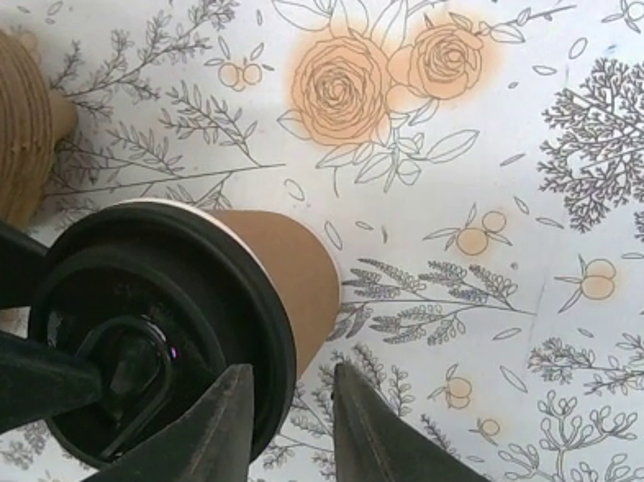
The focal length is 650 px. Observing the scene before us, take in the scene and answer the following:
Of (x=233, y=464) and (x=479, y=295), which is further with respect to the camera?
(x=479, y=295)

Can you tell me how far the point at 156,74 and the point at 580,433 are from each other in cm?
22.9

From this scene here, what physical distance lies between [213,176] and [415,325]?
0.107 m

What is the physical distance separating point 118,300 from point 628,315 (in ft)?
0.585

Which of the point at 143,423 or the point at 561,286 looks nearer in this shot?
the point at 143,423

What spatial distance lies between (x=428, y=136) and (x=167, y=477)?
0.630 feet

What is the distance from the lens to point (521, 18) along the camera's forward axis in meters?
0.233

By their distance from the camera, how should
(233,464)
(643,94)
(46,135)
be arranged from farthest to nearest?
(46,135) → (643,94) → (233,464)

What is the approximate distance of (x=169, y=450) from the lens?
92 millimetres

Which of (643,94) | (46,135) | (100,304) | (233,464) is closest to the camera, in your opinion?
(233,464)

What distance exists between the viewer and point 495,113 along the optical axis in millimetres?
240

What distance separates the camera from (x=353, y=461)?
9.5 centimetres

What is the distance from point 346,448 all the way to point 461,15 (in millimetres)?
182

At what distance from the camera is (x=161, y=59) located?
280mm

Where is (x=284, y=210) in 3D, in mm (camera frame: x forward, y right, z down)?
(273, -16, -12)

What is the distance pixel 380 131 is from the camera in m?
0.255

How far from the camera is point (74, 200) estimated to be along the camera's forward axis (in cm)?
30.7

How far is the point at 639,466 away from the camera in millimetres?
242

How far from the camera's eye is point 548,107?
23.4 centimetres

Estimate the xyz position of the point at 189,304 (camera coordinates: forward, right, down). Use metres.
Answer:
(0.166, -0.035, 0.017)

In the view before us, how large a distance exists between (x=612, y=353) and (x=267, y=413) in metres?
0.138

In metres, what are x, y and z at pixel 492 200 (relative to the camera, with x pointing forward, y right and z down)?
(0.245, 0.064, -0.015)

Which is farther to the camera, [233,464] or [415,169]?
[415,169]
